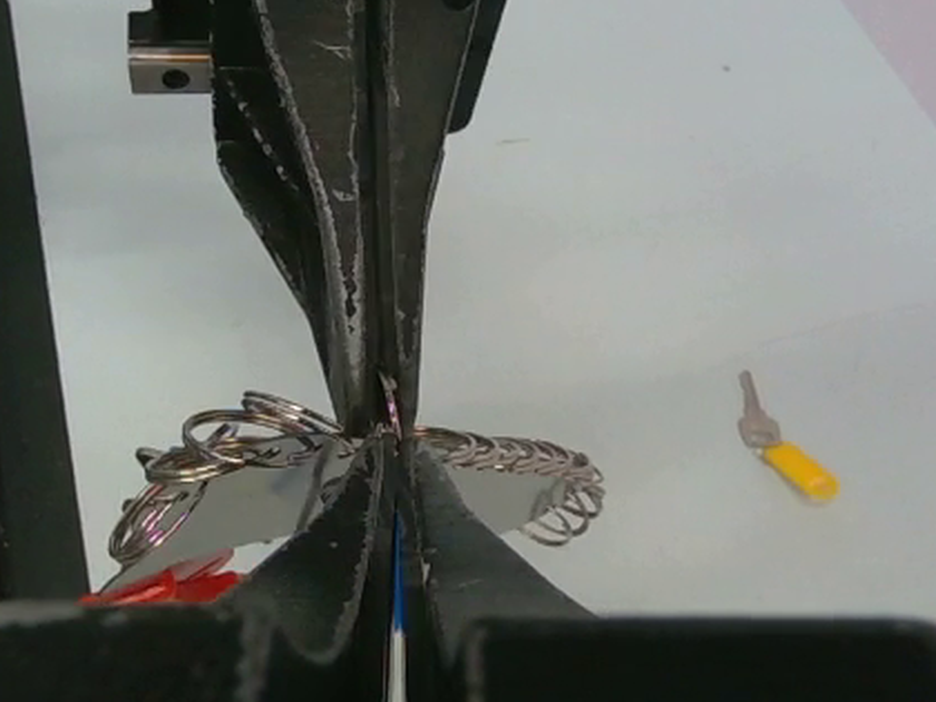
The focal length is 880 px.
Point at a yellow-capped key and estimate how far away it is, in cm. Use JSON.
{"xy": [758, 429], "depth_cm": 52.0}
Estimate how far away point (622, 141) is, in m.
0.623
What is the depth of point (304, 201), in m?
0.173
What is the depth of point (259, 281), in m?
0.505
